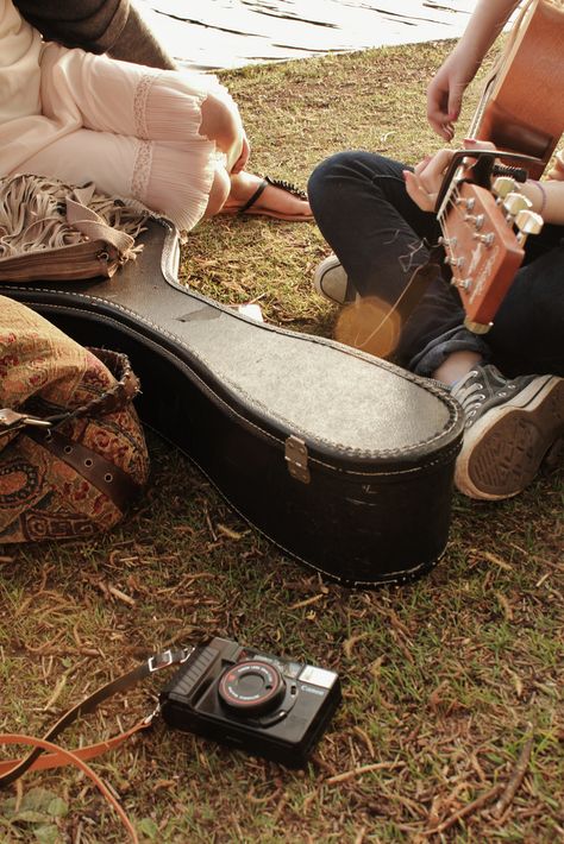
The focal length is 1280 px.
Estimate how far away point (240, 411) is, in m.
1.164
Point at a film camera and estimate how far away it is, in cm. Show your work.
Position in the image: (251, 700)
Edge pixels: (165, 686), (332, 715)
Size in the image = √((332 - 165)² + (715 - 686)²) = 169 px
True size ≈ 13.6 cm
Distance = focal length · true size / size in the image = 1280 · 13.6 / 169 = 103.0 cm
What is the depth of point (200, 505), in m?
1.263
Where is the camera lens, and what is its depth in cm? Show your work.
Position in the image: (251, 687)
Edge pixels: (218, 688), (284, 685)
Size in the image = √((284 - 218)² + (688 - 685)²) = 66 px
True size ≈ 5.4 cm
Distance = focal length · true size / size in the image = 1280 · 5.4 / 66 = 104.7 cm
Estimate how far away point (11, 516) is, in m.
1.177
